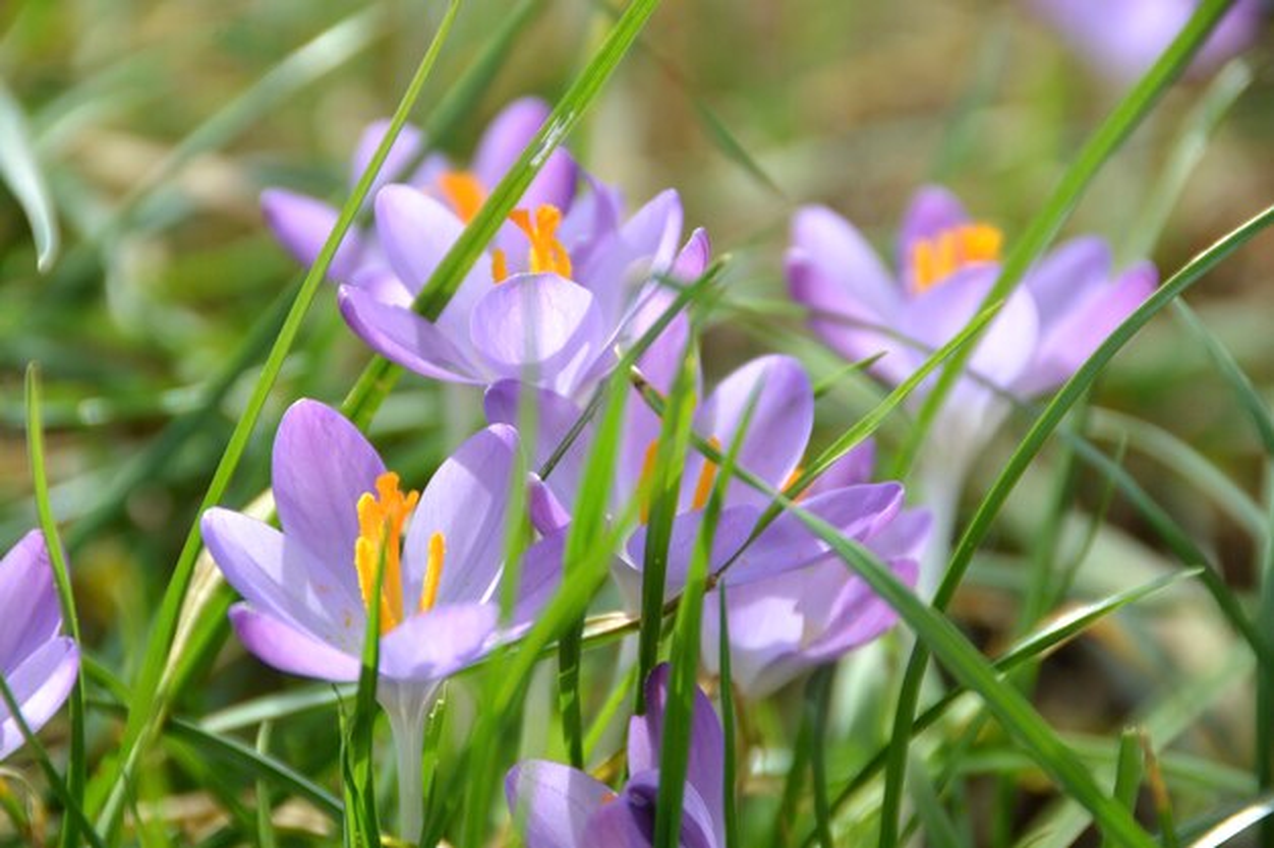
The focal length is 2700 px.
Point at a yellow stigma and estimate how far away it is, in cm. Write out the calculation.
Position in the image: (383, 546)
Edge pixels: (381, 633), (385, 472)
Size in pixels = √((385 - 381)² + (633 - 472)²) = 161 px
Physical size ≈ 2.1 cm
Depth = focal length · physical size / size in pixels = 2700 · 2.1 / 161 = 35.2 cm
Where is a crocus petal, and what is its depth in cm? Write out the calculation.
Position in the image: (465, 519)
Edge pixels: (438, 602), (495, 426)
Size in pixels = √((495 - 438)² + (602 - 426)²) = 185 px
Physical size ≈ 2.5 cm
Depth = focal length · physical size / size in pixels = 2700 · 2.5 / 185 = 36.5 cm
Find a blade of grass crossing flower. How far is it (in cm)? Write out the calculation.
Position in the image: (664, 509)
Edge pixels: (640, 712), (692, 338)
Size in pixels = √((692 - 640)² + (712 - 338)²) = 378 px
Physical size ≈ 4.9 cm
Depth = focal length · physical size / size in pixels = 2700 · 4.9 / 378 = 35.0 cm
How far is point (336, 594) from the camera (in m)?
0.361
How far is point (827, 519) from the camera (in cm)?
36.1
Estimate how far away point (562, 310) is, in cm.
36.2
